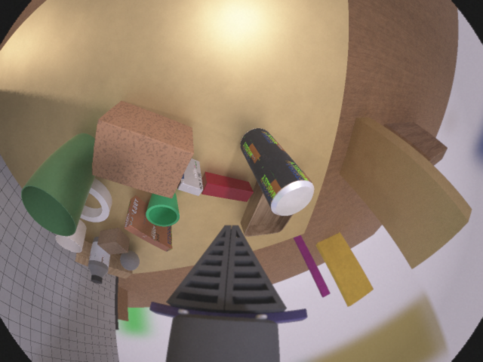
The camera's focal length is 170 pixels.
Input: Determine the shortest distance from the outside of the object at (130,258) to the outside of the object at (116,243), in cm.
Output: 3.4
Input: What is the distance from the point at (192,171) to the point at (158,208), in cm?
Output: 12.2
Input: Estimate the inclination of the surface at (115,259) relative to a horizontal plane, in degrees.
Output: 90
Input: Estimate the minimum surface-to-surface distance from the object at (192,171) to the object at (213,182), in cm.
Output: 1.8
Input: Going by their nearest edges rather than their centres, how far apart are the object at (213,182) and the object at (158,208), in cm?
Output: 4.7
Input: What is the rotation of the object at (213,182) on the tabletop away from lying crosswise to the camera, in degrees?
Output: 28
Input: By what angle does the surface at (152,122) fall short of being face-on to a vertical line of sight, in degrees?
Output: 90
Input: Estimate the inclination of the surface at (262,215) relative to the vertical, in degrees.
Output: 90
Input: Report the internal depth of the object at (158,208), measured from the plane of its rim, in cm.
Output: 3.9
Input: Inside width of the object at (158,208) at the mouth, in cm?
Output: 4.9
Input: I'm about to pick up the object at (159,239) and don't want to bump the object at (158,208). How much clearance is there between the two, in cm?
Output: 1.0
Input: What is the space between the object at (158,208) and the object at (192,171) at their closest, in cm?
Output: 5.6
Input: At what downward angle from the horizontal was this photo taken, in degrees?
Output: 46
